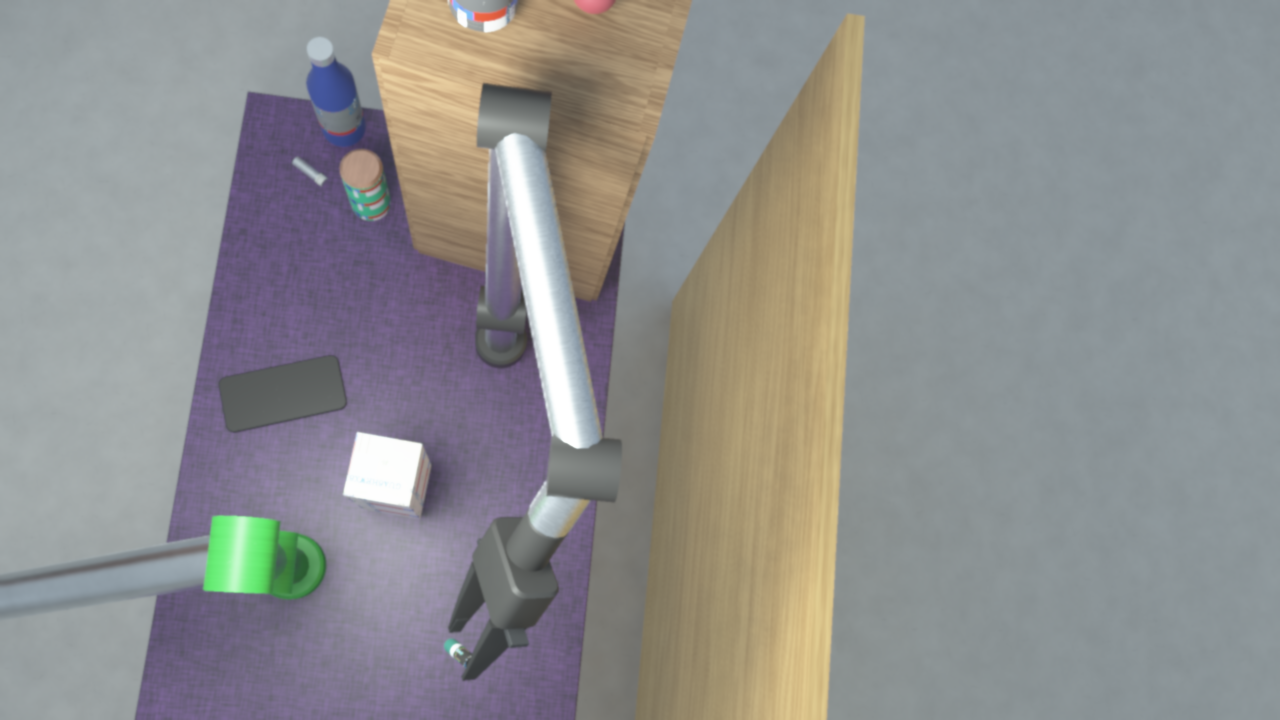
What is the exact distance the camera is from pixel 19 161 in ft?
7.719

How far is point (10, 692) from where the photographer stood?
7.047ft

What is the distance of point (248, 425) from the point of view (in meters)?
1.483

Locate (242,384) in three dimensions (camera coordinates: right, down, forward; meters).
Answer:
(-0.518, 0.032, 1.492)

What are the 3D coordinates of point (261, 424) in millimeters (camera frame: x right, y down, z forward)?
(-491, 84, 1485)

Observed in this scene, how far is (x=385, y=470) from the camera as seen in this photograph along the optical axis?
50.95 inches

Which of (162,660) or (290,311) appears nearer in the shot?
(162,660)

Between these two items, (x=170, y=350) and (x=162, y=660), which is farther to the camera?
(x=170, y=350)

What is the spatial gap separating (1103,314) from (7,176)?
2374 millimetres

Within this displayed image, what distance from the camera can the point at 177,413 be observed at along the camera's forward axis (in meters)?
2.290

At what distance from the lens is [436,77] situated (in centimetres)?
101.2

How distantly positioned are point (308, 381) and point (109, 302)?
1.045 metres

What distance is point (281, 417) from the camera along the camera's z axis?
1.490m

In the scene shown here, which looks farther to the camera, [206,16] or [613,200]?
[206,16]

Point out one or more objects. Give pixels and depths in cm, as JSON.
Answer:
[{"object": "box", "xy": [388, 475], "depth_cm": 129.3}, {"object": "phone", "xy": [282, 393], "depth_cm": 149.6}]

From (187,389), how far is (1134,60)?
2276 millimetres

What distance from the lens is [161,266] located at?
7.696 ft

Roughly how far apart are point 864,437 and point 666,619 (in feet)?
2.233
